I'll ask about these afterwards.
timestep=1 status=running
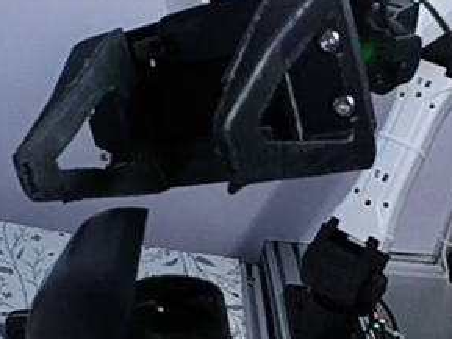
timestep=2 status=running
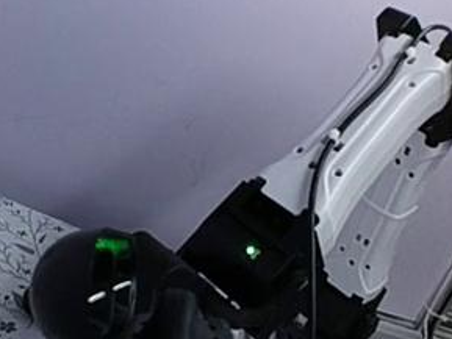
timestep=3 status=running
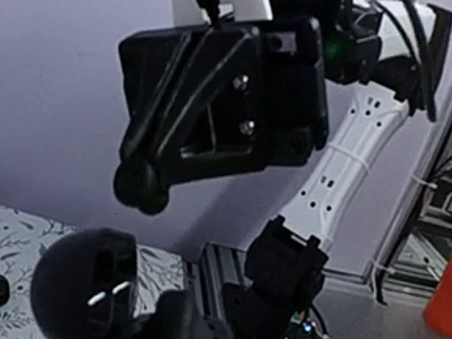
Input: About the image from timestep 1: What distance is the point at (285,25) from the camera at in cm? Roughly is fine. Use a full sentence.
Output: Relative to the camera, the point at (285,25) sits at a depth of 14 centimetres.
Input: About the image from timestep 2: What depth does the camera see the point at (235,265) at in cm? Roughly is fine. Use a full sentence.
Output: The photo places the point at (235,265) at a depth of 34 centimetres.
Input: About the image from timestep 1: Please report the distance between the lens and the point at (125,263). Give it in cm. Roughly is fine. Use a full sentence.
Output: The distance from the camera to the point at (125,263) is 9 centimetres.
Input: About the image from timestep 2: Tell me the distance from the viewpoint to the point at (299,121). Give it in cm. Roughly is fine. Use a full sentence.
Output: The range from the camera to the point at (299,121) is 74 centimetres.
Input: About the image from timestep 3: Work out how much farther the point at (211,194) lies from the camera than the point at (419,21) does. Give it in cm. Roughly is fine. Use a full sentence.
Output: Taking the point at (419,21) as the reference, the point at (211,194) is farther away by 31 centimetres.
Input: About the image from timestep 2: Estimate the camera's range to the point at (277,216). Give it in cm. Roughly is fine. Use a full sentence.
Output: In camera coordinates, the point at (277,216) has a depth of 35 centimetres.
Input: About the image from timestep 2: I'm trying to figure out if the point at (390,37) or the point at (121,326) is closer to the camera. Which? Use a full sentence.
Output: Between the point at (390,37) and the point at (121,326), the lens is nearest to the point at (121,326).
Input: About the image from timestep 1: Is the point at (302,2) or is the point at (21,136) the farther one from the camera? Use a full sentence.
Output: Of the two, the point at (302,2) and the point at (21,136), the farther is the point at (21,136).
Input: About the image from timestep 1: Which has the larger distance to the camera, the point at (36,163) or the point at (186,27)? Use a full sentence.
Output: Given the point at (36,163) and the point at (186,27), the farther one from the lens is the point at (186,27).
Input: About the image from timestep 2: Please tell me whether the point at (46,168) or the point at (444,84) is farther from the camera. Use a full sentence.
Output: Between the point at (46,168) and the point at (444,84), the object deeper in the scene is the point at (46,168).
